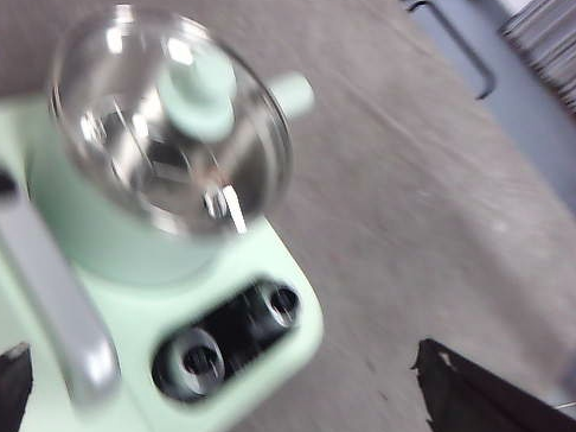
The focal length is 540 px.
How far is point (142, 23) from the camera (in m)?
0.344
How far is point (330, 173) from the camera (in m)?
0.601
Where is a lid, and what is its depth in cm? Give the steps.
Location: (171, 125)
Edges: (74, 28), (259, 214)
Size in the image = sqrt((259 - 74)^2 + (214 - 28)^2) = 262 px
Real size: about 15.5 cm
Distance from the camera = focal length * real size / size in the image = 540 * 15.5 / 262 = 31.9 cm
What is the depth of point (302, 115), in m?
0.626
